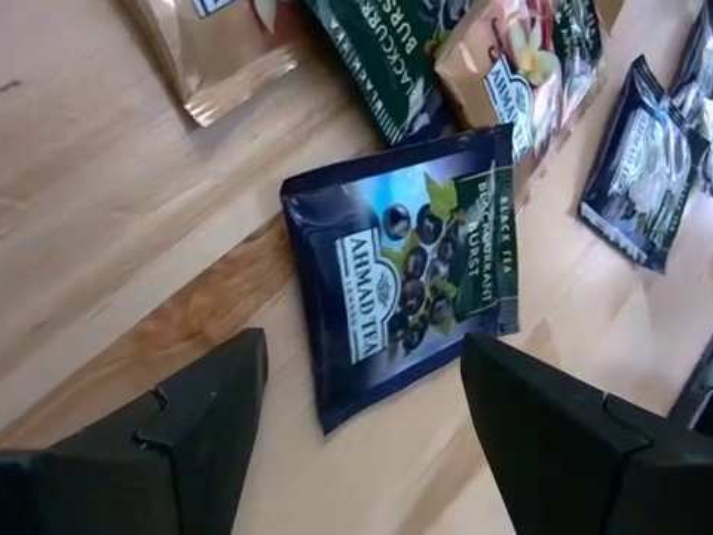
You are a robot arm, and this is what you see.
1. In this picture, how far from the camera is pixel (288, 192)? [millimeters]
It's roughly 101 mm from the lens.
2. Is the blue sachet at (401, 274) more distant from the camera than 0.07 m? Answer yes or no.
yes
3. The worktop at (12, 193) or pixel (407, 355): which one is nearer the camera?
Pretty sure it's the worktop at (12, 193).
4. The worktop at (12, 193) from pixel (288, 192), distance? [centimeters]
4.9 cm
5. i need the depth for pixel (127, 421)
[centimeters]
Estimated at 6.2 cm.
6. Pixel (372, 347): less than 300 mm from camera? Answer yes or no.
yes
